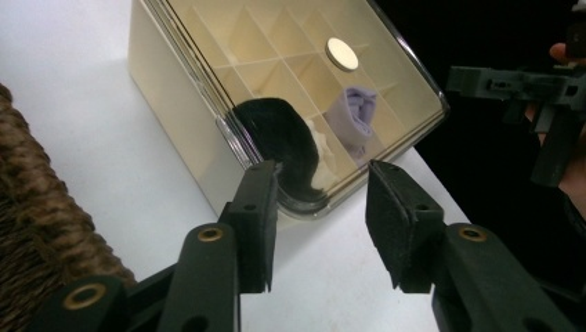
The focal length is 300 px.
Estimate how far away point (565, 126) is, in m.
0.266
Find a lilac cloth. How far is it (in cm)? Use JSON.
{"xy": [348, 114], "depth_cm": 24.5}
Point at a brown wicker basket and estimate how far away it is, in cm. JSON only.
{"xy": [50, 228], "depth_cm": 7.3}
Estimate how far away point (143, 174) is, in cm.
20.8
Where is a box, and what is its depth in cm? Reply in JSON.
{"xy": [311, 60], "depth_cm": 31.6}
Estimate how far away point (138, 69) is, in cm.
21.8
